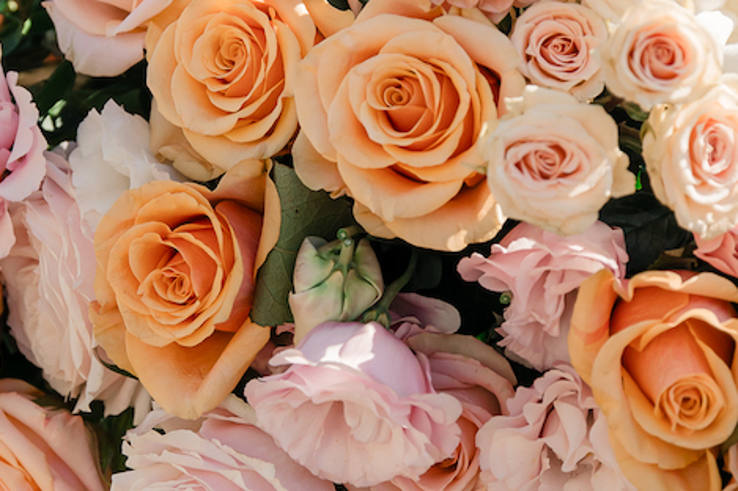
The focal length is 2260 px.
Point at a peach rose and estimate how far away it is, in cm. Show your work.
Location: (184, 285)
Edges: (164, 408), (202, 188)
Span in the image = sqrt((202 - 164)**2 + (408 - 188)**2) = 223 px
Actual span ~ 7.4 cm
Depth = focal length * actual span / span in the image = 2260 * 7.4 / 223 = 75.0 cm
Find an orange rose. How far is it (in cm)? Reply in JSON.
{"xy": [667, 376], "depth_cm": 68.7}
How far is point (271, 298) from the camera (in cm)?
74.5
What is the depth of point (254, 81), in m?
0.734
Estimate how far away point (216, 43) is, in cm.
74.4
